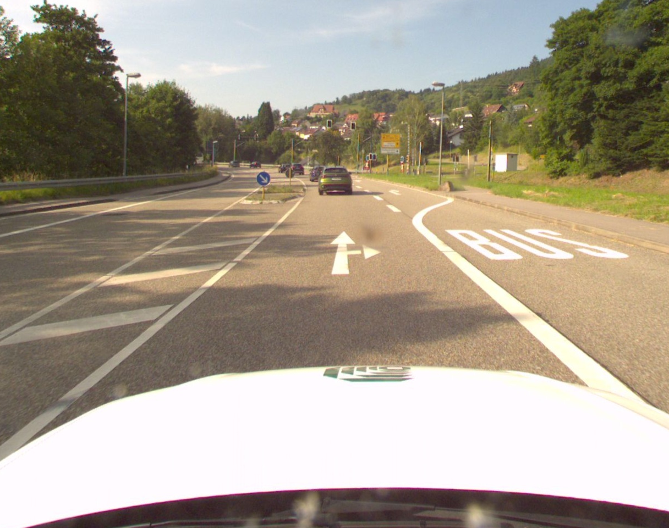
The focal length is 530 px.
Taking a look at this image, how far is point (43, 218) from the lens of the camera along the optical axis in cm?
1790

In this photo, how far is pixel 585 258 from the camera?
8794mm

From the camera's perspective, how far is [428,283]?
719cm

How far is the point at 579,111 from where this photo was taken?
50.5 meters

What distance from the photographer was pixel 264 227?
556 inches

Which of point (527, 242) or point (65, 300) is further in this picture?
point (527, 242)

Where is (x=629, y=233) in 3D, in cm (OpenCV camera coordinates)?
(617, -64, 1092)

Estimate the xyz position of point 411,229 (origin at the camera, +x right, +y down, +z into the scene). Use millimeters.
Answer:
(1892, -840, 12957)

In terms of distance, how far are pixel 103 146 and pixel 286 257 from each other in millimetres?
31589

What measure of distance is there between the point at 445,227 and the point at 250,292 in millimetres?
7555

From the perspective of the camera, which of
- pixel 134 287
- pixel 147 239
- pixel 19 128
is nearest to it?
pixel 134 287

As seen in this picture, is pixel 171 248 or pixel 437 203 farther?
pixel 437 203

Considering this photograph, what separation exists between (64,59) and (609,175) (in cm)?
4620

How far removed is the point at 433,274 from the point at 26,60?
88.8 feet

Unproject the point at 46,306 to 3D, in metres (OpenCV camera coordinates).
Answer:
(-3.29, 0.44, 6.51)

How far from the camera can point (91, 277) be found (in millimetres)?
8198

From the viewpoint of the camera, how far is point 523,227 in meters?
13.2

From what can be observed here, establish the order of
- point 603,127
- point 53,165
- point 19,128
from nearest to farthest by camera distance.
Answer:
1. point 19,128
2. point 53,165
3. point 603,127

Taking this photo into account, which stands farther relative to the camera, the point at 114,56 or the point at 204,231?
the point at 114,56

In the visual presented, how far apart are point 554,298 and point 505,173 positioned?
66.1 metres

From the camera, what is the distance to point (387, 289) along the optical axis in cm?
698

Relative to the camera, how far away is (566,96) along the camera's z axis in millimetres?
51019

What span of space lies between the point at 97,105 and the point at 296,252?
30273 millimetres
